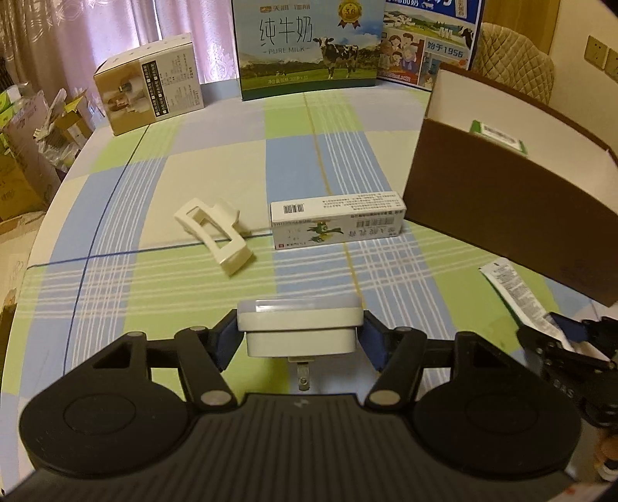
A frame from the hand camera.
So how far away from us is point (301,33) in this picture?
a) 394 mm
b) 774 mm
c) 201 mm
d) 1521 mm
a
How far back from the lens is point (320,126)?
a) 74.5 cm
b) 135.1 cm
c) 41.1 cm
c
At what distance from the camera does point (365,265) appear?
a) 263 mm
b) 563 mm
a
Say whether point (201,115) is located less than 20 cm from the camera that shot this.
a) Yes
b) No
b
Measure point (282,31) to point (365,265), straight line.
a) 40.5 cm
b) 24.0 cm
a
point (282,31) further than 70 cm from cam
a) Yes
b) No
b
